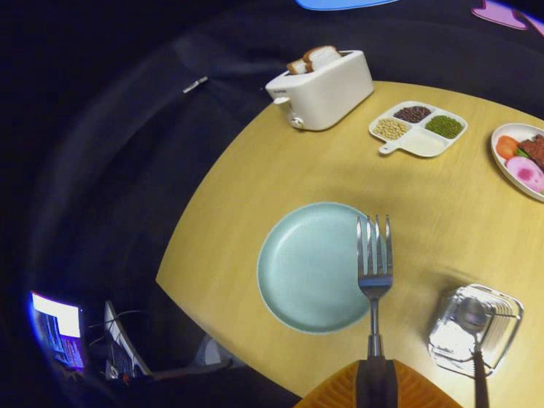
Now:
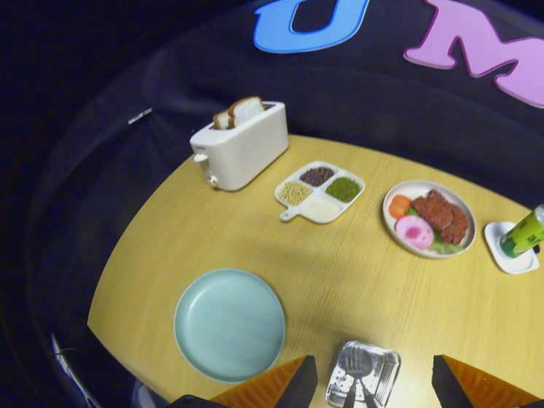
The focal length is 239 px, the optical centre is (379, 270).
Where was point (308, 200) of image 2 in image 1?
[407, 135]
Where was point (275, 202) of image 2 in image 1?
[370, 138]
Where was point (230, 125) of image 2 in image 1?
[308, 70]
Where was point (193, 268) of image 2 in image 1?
[280, 207]
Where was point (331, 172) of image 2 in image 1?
[427, 110]
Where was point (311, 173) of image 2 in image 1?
[405, 111]
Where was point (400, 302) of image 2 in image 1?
[514, 247]
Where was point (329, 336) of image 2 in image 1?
[435, 281]
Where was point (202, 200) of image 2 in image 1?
[286, 142]
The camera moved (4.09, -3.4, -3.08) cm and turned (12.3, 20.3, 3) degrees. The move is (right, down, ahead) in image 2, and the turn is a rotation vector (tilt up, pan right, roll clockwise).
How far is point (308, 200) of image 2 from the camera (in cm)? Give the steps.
Same point in image 1: (407, 135)
Lens distortion: too large to triangulate
Estimated depth ≈ 43.3 cm
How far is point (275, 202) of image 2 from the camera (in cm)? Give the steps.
Same point in image 1: (370, 138)
Lens distortion: too large to triangulate
Estimated depth ≈ 44.0 cm
